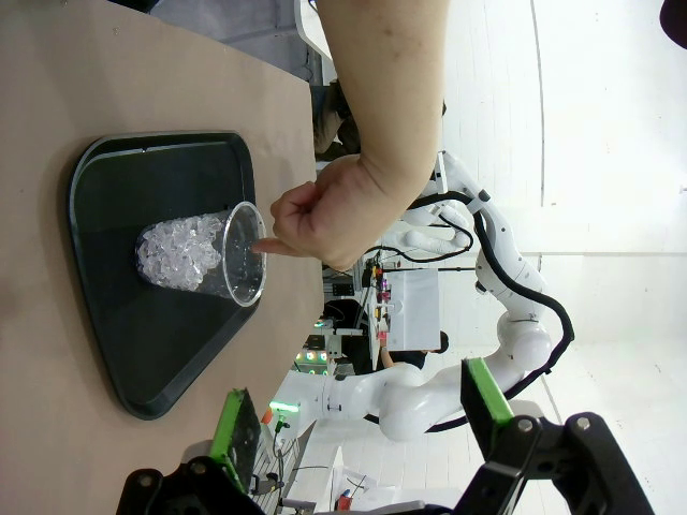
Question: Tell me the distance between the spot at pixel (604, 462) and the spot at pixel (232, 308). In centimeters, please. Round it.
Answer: It comes to 50 cm.

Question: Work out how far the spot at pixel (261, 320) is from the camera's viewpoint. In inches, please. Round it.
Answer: Roughly 25 in from the viewpoint.

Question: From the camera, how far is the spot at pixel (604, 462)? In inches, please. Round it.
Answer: 3 in.

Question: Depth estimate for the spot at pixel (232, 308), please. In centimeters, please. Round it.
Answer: Close to 52 cm.

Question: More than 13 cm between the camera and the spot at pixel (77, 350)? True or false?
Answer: True.

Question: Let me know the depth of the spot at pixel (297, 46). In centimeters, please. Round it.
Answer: Somewhere near 342 cm.

